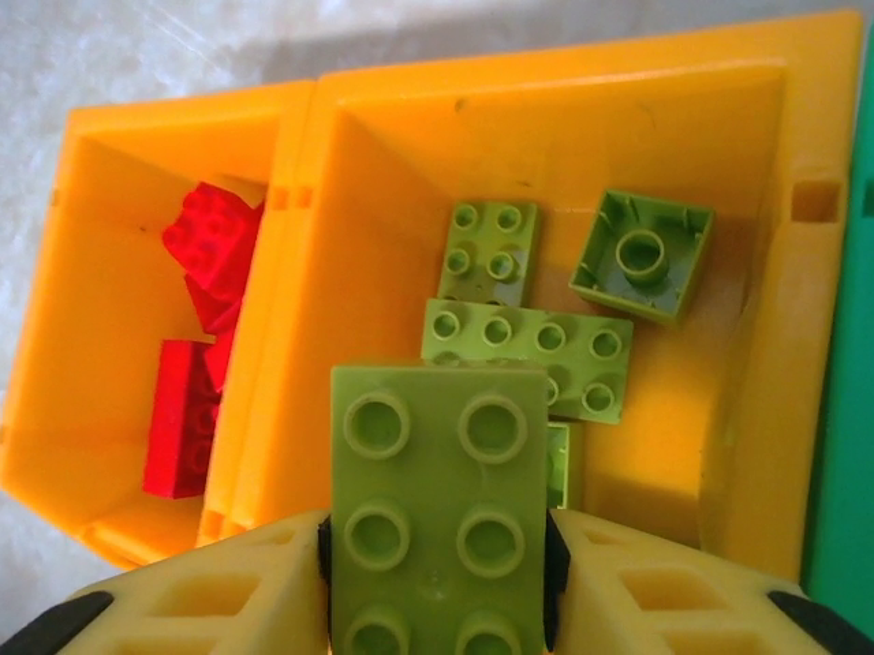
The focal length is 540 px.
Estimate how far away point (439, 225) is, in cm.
19.1
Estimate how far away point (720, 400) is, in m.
0.148
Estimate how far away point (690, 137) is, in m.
0.121
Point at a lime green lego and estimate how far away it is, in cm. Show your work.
Pixel: (439, 519)
Endpoints: (333, 508), (545, 508)
Apparent span = 545 - 333 = 212 px
Physical span ≈ 3.1 cm
Depth = focal length × physical span / apparent span = 540 × 3.1 / 212 = 7.9 cm
